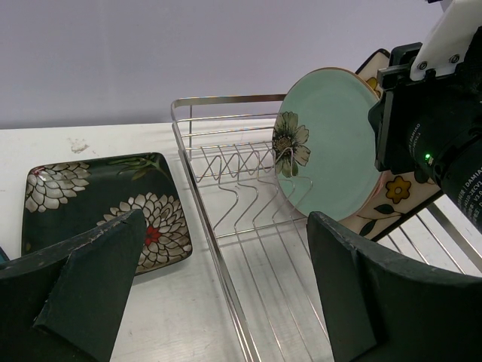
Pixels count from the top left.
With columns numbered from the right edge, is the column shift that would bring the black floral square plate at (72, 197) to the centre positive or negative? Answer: negative
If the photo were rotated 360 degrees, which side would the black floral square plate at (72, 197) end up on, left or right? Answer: left
